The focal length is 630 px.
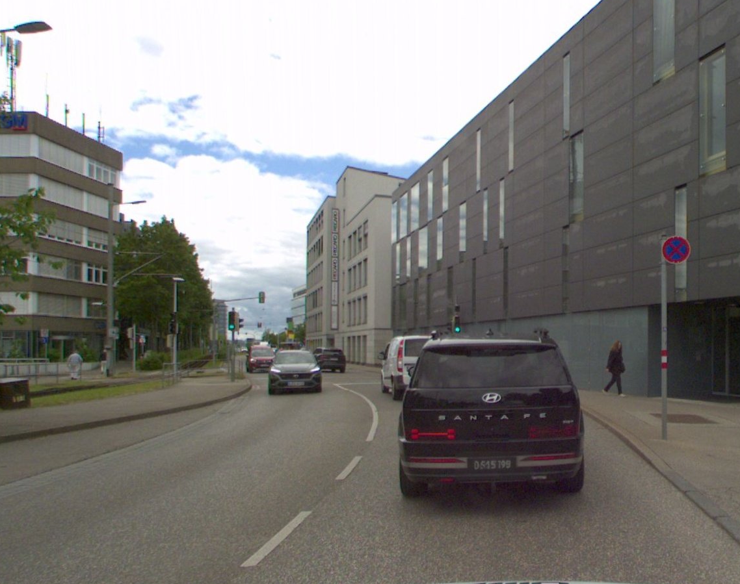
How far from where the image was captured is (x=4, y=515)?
6.94m

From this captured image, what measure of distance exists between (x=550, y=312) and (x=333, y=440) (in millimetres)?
14909

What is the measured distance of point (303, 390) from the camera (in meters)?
24.9

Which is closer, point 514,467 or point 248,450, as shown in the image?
point 514,467

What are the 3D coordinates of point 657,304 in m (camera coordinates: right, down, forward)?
(8.68, 0.34, 17.71)

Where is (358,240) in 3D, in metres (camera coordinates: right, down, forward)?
(-0.47, -4.90, 63.54)

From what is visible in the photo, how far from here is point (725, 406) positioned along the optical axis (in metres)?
14.0

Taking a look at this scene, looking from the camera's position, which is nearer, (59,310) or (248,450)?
(248,450)

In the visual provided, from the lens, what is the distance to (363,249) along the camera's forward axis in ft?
200

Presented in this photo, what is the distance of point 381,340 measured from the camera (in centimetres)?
5500

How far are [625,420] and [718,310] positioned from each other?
394 inches

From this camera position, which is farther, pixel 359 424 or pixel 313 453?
pixel 359 424

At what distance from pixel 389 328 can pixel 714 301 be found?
3833 centimetres

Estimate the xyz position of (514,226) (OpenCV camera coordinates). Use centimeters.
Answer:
(650, -287, 2747)

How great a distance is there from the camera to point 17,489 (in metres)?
8.57

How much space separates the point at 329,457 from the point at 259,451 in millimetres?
1546

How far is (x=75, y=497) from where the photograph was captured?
7596 millimetres

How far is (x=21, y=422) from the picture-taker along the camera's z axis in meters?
14.2

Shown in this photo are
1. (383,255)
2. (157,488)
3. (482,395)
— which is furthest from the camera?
(383,255)

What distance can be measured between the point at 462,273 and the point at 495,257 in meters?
4.52

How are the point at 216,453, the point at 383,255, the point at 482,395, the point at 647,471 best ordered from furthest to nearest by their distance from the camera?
the point at 383,255
the point at 216,453
the point at 647,471
the point at 482,395

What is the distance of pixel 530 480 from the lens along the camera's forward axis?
17.6ft

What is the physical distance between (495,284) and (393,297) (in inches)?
1055
